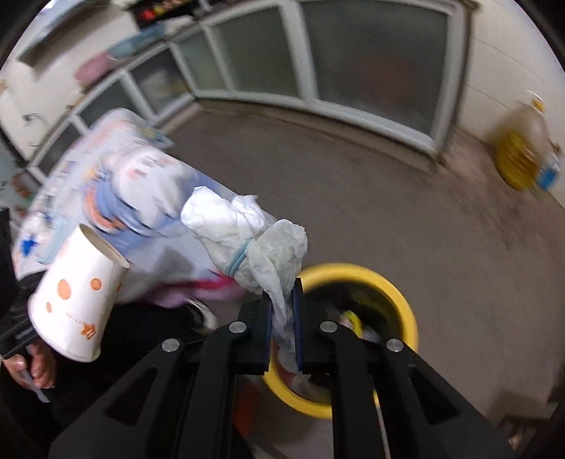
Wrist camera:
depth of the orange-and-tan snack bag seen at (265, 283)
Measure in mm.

This photo doesn't show any orange-and-tan snack bag.

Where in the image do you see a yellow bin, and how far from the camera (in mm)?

(404, 305), 314 mm

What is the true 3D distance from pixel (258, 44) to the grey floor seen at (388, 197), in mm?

898 mm or so.

